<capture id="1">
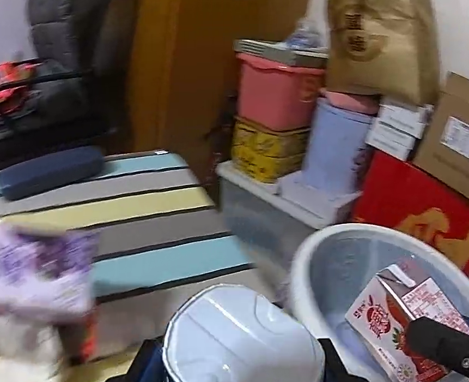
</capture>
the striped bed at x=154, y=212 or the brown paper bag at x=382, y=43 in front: striped bed
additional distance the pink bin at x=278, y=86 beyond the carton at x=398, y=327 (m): 0.718
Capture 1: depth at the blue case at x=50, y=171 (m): 0.363
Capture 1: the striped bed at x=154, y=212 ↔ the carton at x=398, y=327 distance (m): 0.269
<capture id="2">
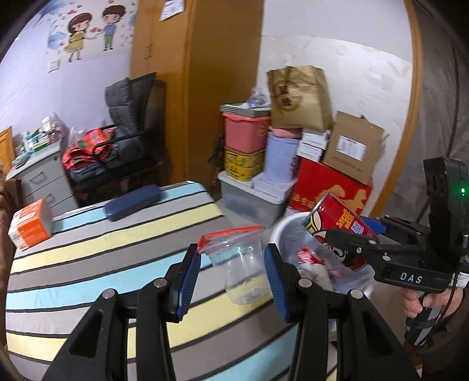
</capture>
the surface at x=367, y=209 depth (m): 0.813
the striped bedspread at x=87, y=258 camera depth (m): 0.244
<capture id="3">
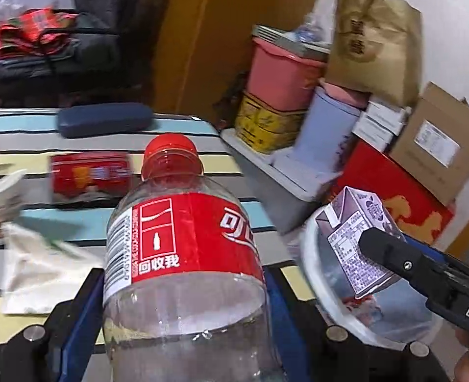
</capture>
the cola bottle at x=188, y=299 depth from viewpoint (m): 0.083
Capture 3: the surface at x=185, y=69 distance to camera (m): 0.865
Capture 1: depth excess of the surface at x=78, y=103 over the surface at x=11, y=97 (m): 0.151
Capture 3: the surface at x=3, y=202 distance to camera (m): 0.173
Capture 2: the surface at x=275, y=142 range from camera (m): 0.857
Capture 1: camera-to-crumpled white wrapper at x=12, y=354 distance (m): 0.139
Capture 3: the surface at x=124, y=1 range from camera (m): 0.700
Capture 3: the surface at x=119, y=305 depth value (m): 0.084
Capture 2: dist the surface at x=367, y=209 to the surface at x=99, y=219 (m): 1.173
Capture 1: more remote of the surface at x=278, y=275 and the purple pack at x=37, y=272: surface at x=278, y=275
